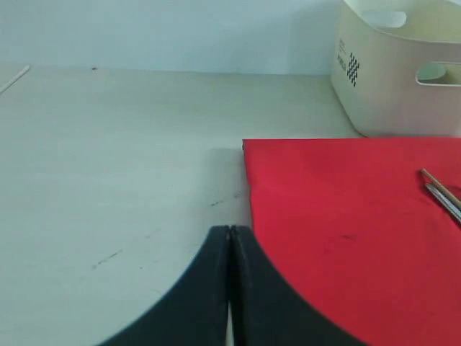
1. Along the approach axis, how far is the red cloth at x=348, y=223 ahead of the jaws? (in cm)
20.2
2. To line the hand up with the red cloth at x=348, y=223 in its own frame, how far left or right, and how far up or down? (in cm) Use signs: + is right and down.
(11.5, 11.1)
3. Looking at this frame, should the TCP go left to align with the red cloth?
nope
